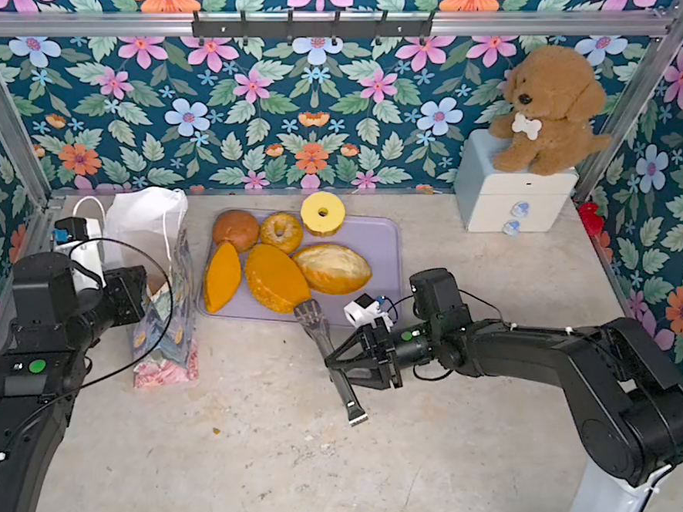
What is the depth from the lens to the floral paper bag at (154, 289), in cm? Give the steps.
Edge pixels: (145, 189), (164, 389)
Physical size: about 33.5 cm
Size in the image = sqrt((164 - 145)^2 + (389 - 189)^2) = 201 px
Focal length: about 560 px
Distance = focal length * physical size / size in the image = 560 * 33.5 / 201 = 93.3 cm
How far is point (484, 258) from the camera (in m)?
1.118
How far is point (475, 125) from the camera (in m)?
1.140
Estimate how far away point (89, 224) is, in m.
0.698
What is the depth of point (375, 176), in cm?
123.9
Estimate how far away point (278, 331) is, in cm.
101.4
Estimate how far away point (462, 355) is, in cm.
73.5
